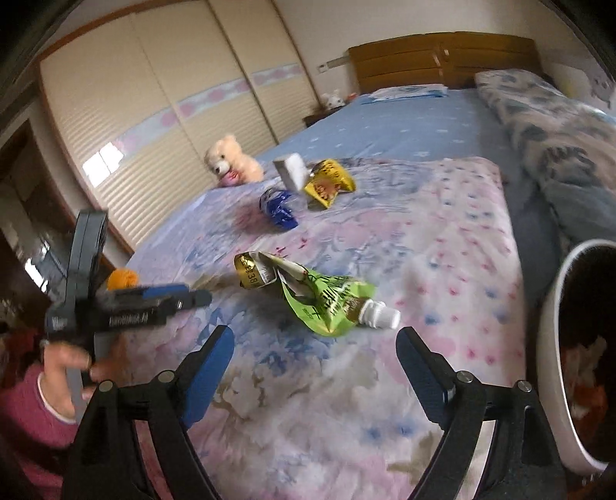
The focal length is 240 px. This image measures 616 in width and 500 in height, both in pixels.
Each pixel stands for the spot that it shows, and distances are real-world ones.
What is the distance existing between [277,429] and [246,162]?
0.687 m

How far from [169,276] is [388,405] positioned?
0.391m

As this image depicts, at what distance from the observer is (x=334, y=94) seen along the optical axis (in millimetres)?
1847

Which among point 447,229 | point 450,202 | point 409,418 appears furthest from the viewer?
point 450,202

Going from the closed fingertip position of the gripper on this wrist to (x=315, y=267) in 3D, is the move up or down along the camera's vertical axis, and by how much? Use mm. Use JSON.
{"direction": "up", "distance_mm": 32}

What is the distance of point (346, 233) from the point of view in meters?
0.269

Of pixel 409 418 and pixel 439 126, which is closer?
pixel 409 418

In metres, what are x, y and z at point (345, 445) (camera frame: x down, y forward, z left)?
(0.110, 0.112, -0.020)

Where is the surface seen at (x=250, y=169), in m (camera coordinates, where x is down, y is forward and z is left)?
(-0.287, 0.659, 0.189)

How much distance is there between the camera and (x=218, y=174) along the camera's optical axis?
24.69 inches

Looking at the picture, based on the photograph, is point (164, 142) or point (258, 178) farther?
point (164, 142)

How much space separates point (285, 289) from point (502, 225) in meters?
0.231

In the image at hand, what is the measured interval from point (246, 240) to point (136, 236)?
1.353 m

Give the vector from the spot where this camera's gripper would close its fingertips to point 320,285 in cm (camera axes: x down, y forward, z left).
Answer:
(-2.0, 5.0, -0.4)

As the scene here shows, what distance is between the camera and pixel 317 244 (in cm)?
27.4

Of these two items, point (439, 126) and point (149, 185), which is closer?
point (439, 126)

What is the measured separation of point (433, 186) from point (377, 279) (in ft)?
0.572

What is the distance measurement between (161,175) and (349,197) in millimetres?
1483

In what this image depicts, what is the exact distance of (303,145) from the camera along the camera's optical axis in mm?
1005

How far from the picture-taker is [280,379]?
163 millimetres

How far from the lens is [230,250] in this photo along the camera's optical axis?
1.124 feet

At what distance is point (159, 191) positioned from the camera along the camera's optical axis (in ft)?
4.175

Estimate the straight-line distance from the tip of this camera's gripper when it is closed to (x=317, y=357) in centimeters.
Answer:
5.1

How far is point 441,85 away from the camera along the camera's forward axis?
128.6 cm

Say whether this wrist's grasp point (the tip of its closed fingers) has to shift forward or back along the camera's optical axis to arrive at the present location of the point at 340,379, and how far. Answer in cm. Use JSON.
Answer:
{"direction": "forward", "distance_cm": 1.9}

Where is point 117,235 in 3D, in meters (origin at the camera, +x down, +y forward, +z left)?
(-0.176, 1.104, 1.231)

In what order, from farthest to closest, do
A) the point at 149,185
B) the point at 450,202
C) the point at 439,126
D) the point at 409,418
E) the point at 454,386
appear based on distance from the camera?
the point at 149,185 → the point at 439,126 → the point at 450,202 → the point at 409,418 → the point at 454,386
